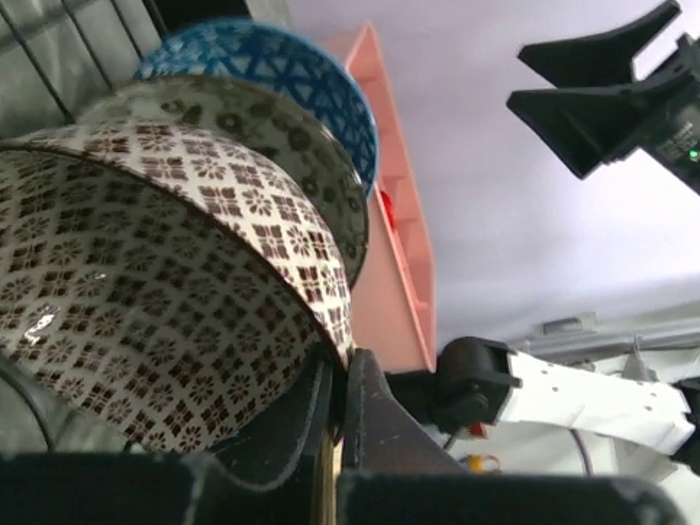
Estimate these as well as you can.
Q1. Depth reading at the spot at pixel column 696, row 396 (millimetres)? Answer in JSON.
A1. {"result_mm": 583}

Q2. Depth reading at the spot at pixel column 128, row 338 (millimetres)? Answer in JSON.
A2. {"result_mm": 195}

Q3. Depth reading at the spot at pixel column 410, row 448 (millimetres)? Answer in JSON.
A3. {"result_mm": 80}

